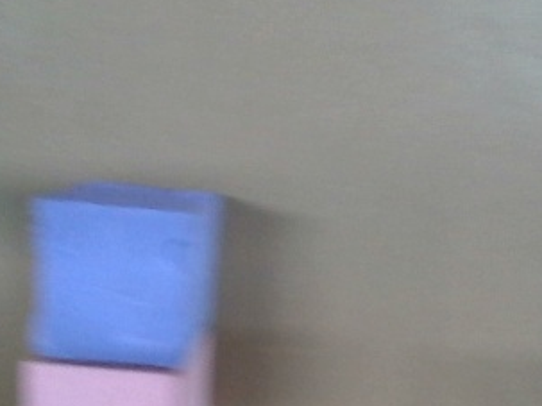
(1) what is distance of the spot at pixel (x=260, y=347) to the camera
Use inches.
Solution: About 12.9 inches from the camera.
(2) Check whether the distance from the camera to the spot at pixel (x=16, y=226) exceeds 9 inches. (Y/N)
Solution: Y.
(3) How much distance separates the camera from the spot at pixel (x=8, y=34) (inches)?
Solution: Close to 12.6 inches.
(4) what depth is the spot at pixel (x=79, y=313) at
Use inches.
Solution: Roughly 10.6 inches from the viewpoint.
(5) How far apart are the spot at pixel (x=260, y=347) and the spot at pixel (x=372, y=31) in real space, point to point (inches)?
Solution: About 6.1 inches apart.
